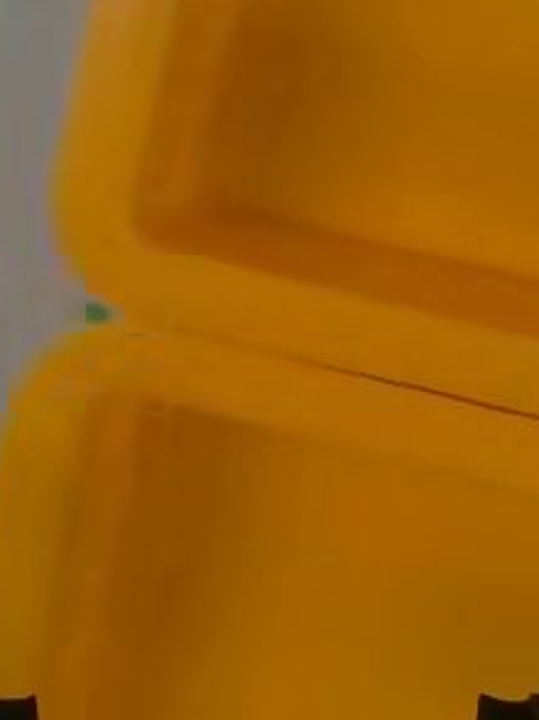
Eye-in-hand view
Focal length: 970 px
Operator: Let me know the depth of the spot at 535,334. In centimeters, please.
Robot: 19.4
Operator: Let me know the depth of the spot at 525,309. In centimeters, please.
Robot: 21.5
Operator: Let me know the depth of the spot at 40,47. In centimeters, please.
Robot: 24.4
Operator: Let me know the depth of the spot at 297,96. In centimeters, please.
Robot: 24.2
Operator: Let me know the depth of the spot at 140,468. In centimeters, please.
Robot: 26.8
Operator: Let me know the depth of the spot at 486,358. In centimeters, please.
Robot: 19.0
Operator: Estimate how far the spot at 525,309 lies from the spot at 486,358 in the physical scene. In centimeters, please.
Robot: 3.2
